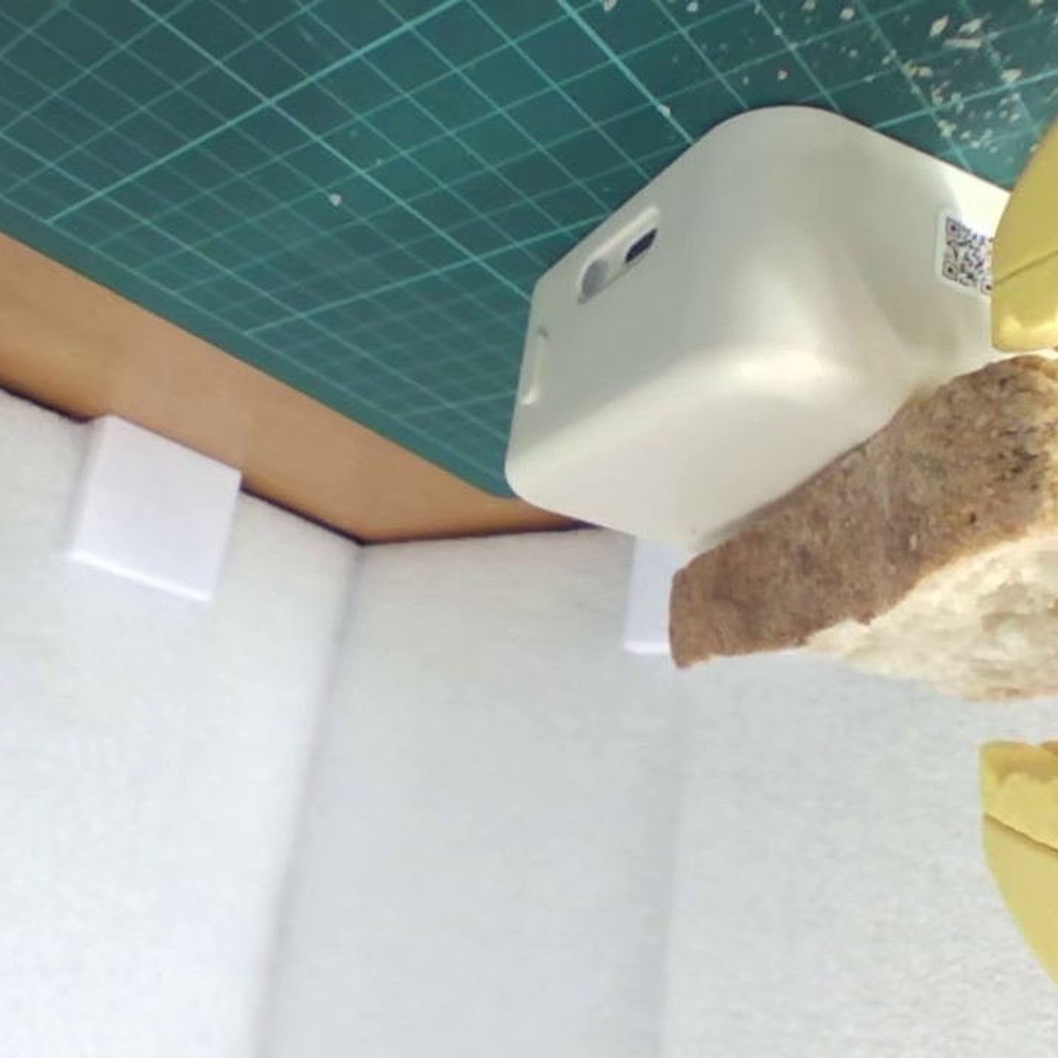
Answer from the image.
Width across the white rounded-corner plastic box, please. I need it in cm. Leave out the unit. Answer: 7.6
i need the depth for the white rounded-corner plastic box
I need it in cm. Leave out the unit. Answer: 21.3
